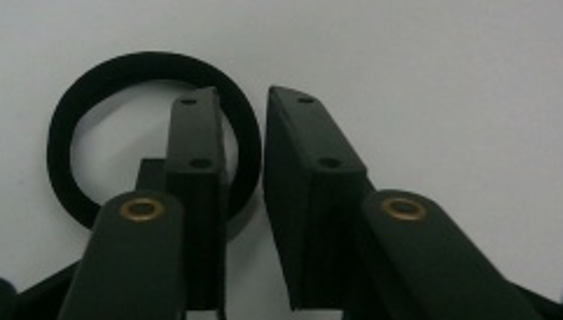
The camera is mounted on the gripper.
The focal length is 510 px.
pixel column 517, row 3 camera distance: 137 mm.
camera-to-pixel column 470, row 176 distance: 120 mm.
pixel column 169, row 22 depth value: 125 mm.
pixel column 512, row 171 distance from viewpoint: 121 mm.
